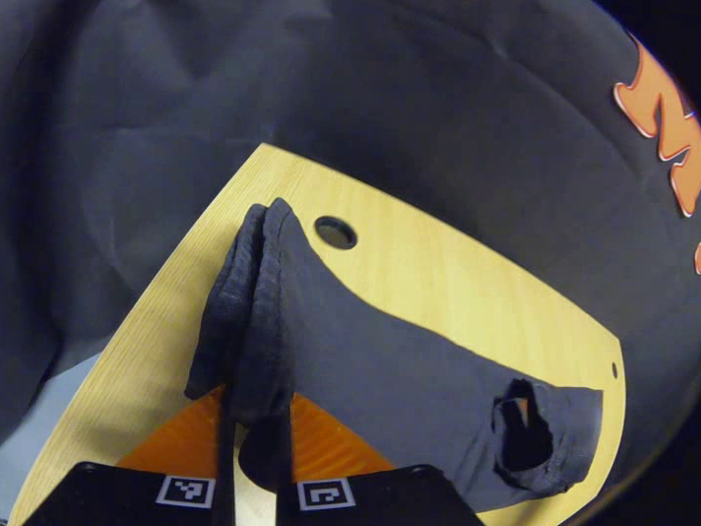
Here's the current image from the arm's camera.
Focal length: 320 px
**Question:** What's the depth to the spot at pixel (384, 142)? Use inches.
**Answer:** 21.2 in

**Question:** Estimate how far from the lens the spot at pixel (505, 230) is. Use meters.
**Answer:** 0.610 m

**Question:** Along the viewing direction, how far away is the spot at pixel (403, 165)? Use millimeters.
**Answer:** 565 mm

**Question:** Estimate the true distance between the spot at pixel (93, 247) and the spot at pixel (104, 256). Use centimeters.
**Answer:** 4.5 cm

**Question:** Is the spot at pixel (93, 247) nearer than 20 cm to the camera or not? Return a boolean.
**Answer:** false

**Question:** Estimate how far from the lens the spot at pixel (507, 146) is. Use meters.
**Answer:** 0.485 m

